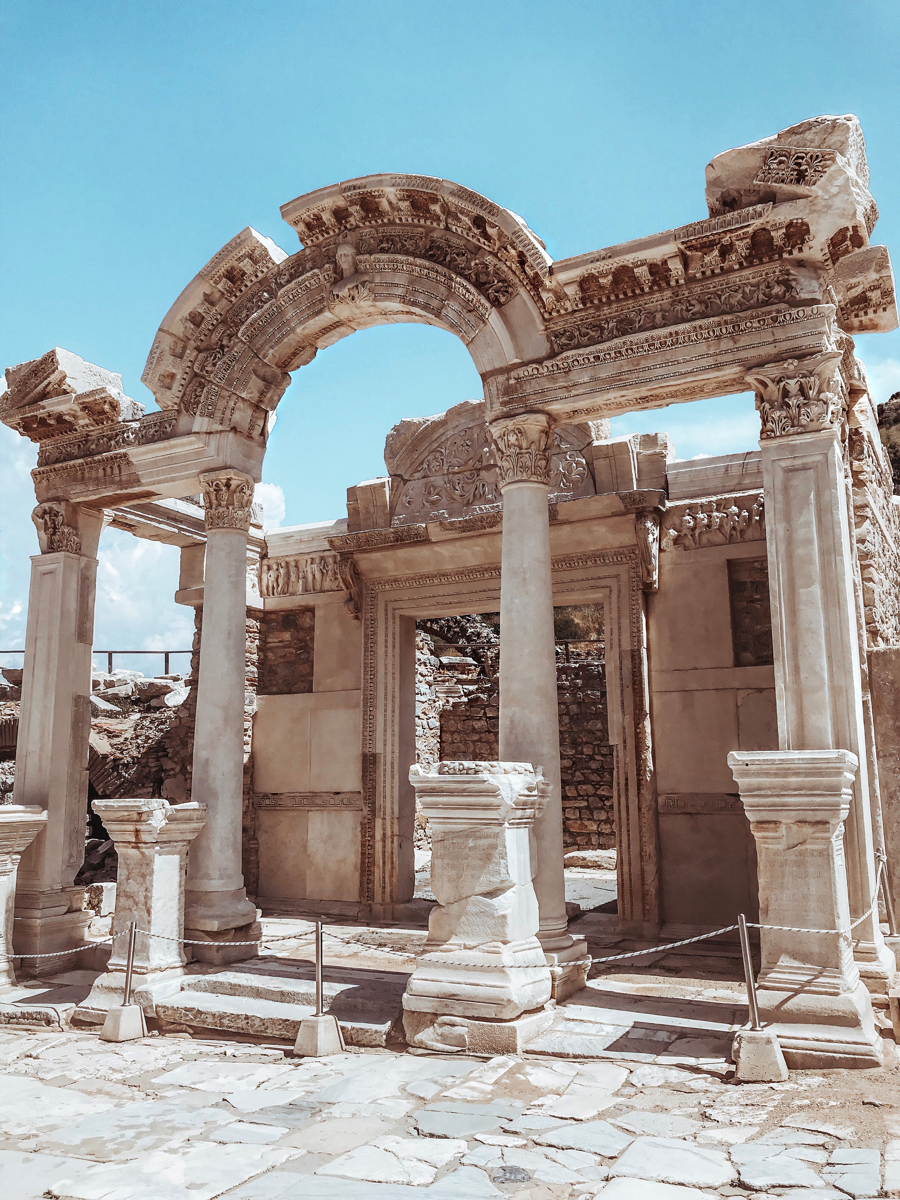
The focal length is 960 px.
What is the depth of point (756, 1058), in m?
4.73
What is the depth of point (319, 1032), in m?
5.61
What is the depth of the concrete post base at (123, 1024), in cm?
624.2
